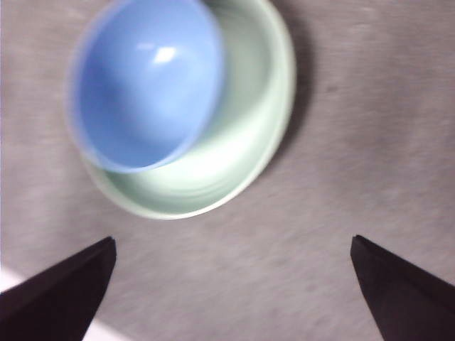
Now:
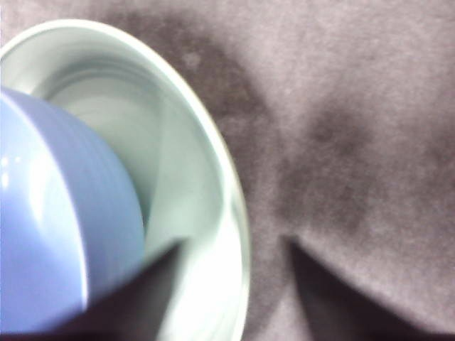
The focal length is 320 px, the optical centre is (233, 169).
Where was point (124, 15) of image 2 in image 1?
out of view
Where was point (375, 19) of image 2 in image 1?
out of view
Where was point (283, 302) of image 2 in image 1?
on the gripper
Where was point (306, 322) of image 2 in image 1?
on the gripper
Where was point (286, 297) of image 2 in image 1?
on the gripper
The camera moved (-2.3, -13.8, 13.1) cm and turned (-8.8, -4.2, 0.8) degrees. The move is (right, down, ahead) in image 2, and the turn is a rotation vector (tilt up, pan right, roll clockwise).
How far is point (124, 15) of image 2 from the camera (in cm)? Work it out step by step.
Same point in image 1: out of view, so can't triangulate
Estimated depth ≈ 16.1 cm
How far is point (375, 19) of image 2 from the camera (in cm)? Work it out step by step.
Same point in image 1: out of view, so can't triangulate
Estimated depth ≈ 11.4 cm
